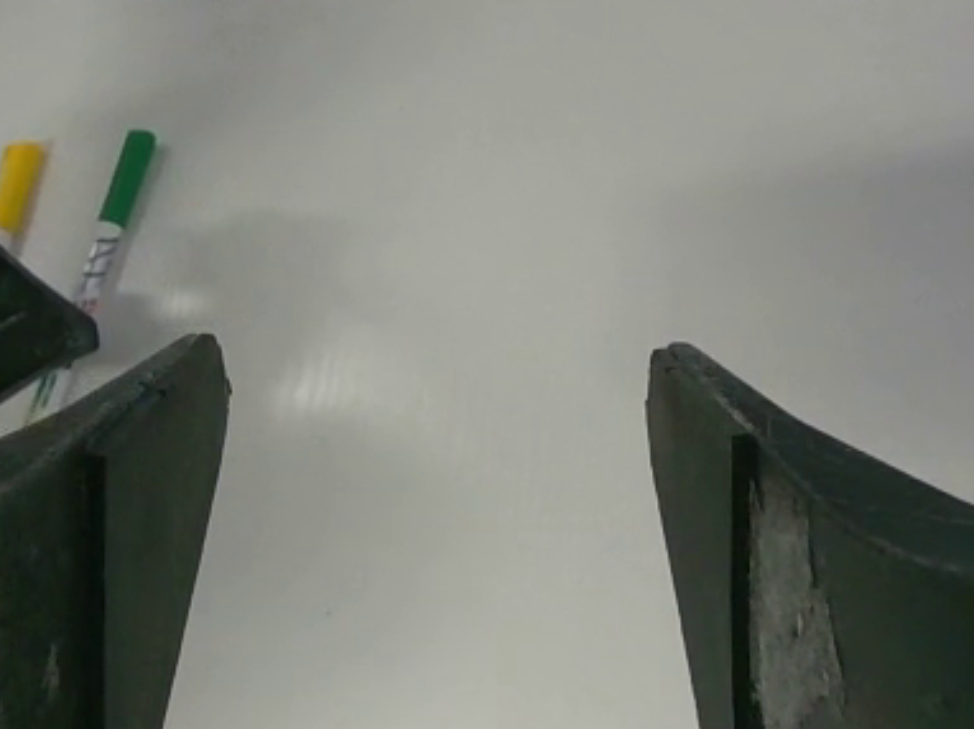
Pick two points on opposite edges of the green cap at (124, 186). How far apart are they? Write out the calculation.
Real size ≈ 4.0 cm
Edges: (112, 221), (145, 130)
Apparent size = √((145 - 112)² + (221 - 130)²) = 97 px
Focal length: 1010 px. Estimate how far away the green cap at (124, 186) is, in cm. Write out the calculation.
Distance = focal length · real size / apparent size = 1010 · 4.0 / 97 = 41.6 cm
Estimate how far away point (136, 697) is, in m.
0.11
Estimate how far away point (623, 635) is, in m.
0.31
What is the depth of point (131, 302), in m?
0.40
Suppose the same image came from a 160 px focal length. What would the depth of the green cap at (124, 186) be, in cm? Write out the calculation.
Distance = focal length · real size / apparent size = 160 · 4.0 / 97 = 6.6 cm
